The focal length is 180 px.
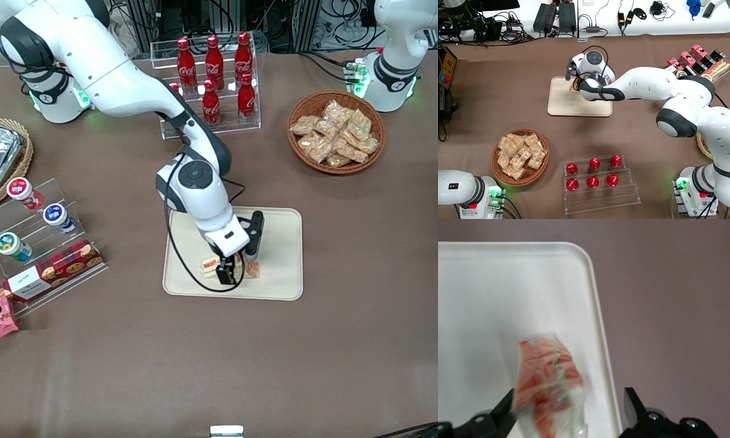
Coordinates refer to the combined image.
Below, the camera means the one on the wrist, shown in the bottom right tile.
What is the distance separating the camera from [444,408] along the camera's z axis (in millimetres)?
183

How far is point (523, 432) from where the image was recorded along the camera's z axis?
0.130 metres

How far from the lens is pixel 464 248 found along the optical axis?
0.212 metres

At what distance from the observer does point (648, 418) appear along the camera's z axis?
0.307 ft

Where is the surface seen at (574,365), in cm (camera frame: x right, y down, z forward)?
(-0.9, 3.5, 16.7)

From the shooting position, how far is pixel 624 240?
27.8 cm

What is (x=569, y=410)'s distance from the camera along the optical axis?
13.6 centimetres

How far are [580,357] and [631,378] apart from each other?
0.078 m

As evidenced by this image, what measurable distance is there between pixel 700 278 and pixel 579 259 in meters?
0.218

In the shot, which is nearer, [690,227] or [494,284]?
[494,284]

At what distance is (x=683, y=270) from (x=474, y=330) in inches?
12.85

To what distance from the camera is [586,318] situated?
0.781 feet

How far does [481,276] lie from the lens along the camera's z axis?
0.701ft

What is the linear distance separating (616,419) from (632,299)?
0.168 metres

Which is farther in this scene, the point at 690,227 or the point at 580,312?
the point at 690,227

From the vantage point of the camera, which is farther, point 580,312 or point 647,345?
point 647,345

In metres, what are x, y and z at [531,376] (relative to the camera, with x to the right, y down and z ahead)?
(-0.042, 0.038, 0.142)
